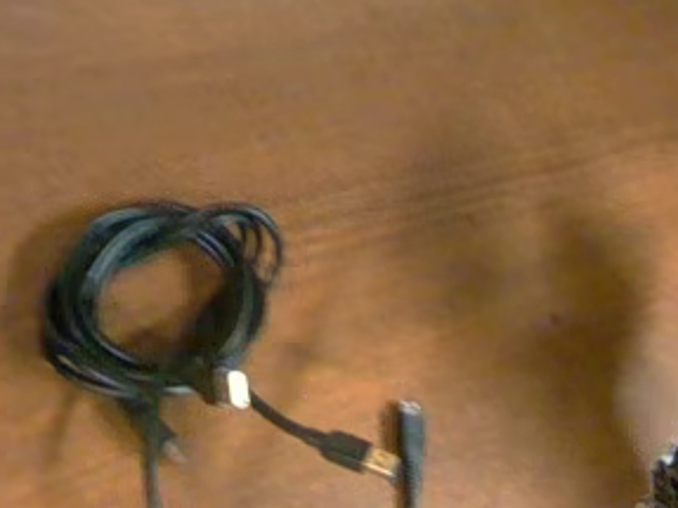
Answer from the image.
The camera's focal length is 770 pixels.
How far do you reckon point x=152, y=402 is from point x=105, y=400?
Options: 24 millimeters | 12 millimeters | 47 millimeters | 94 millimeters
24 millimeters
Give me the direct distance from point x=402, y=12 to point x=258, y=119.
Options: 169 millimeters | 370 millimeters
169 millimeters
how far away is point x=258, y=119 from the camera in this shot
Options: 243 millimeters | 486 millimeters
486 millimeters
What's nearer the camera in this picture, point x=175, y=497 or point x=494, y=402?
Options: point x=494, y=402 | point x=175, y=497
point x=175, y=497
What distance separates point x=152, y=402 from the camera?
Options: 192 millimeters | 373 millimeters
373 millimeters
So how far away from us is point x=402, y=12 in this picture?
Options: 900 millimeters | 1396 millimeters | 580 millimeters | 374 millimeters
580 millimeters
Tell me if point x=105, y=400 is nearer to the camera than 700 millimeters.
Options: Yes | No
Yes
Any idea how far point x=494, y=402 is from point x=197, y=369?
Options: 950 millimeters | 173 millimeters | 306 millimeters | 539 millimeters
173 millimeters
